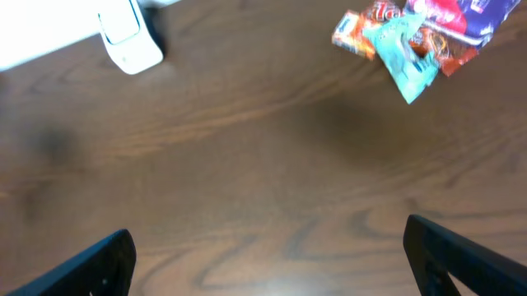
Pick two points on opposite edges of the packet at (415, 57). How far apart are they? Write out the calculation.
Actual span ~ 10.7 cm
Edge pixels: (391, 19), (431, 83)
Apparent span = sqrt((431 - 391)**2 + (83 - 19)**2) = 75 px
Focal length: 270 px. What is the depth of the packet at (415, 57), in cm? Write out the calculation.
Depth = focal length * actual span / apparent span = 270 * 10.7 / 75 = 38.5 cm
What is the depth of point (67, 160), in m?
0.511
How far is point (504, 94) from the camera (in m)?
0.360
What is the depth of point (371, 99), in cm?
40.3
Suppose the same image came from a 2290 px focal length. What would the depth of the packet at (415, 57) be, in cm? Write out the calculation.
Depth = focal length * actual span / apparent span = 2290 * 10.7 / 75 = 326.7 cm
